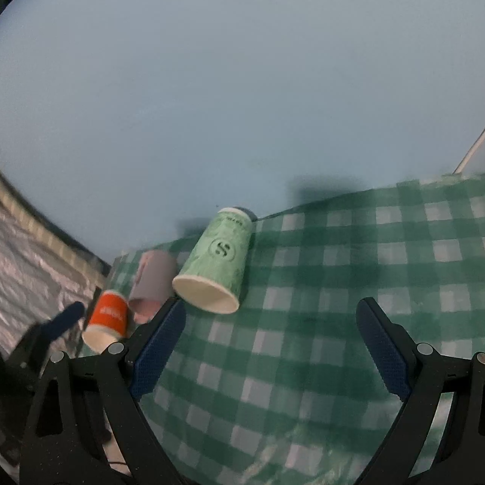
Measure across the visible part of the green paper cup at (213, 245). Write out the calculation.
Real size ≈ 13.9 cm
Edge pixels: (203, 309), (220, 210)
Size in the image = √((220 − 203)² + (309 − 210)²) = 100 px
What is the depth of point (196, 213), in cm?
39.2
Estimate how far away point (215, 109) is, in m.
0.24
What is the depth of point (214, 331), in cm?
28.6
